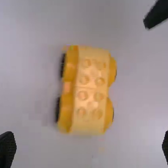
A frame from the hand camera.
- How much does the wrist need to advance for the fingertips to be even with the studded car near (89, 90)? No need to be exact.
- 6 centimetres
